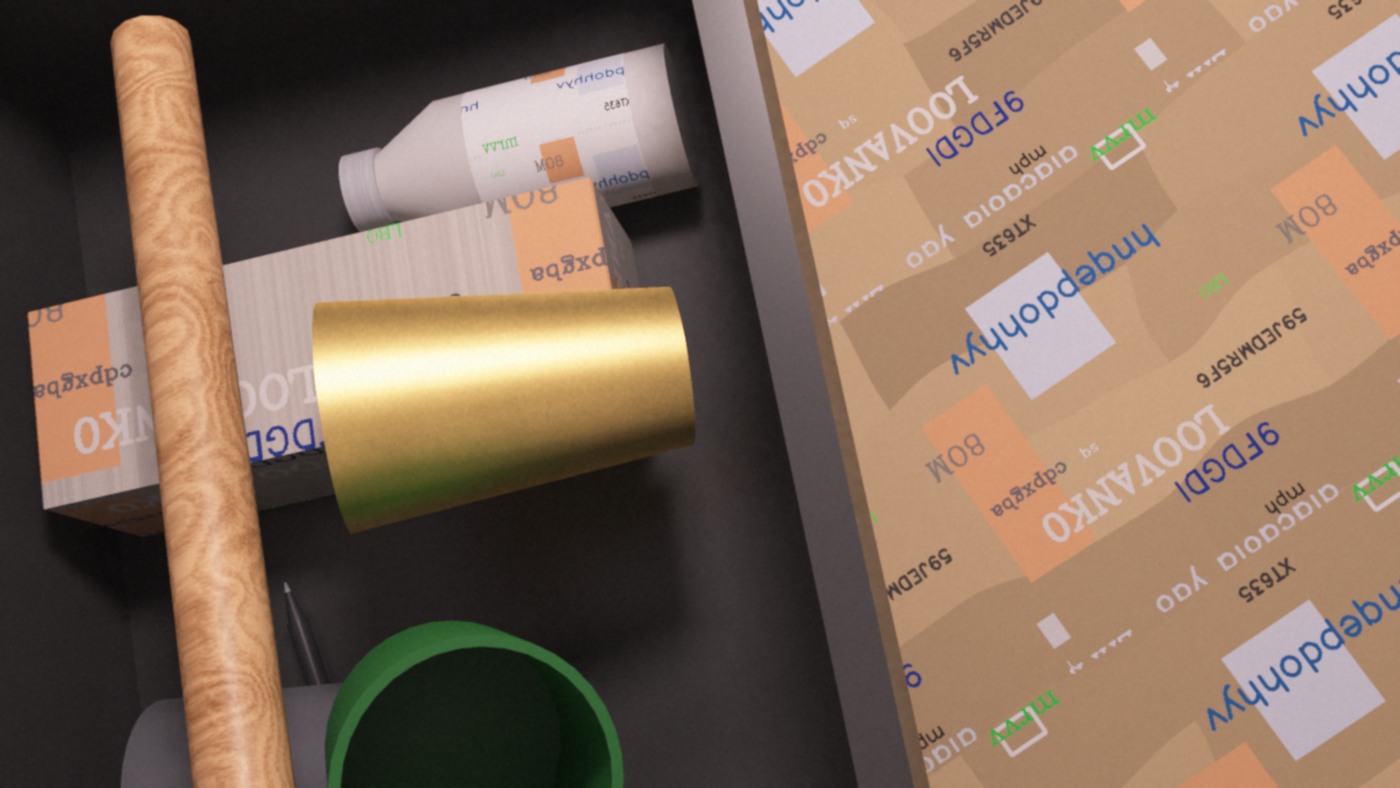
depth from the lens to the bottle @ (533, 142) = 56.3 centimetres
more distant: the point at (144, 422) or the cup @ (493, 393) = the point at (144, 422)
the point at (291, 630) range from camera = 59.4 centimetres
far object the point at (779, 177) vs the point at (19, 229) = the point at (19, 229)
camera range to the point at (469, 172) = 56.7 centimetres
